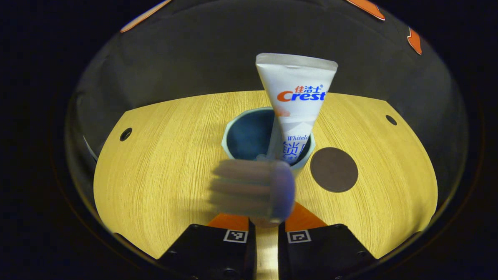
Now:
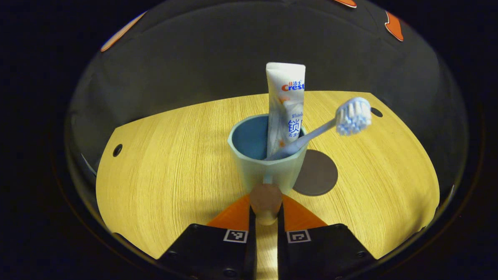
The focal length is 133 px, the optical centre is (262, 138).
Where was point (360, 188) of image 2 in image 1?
[377, 190]
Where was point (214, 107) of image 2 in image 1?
[239, 97]
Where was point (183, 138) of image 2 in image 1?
[203, 125]
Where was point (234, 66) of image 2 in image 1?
hidden
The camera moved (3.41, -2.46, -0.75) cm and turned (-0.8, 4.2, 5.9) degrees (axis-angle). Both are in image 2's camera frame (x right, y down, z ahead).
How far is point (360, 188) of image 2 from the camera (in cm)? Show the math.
Match in image 1: (377, 190)
Lens distortion: too large to triangulate
Depth ≈ 21.8 cm
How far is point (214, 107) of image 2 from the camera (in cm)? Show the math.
Match in image 1: (239, 97)
Lens distortion: too large to triangulate
Depth ≈ 37.8 cm
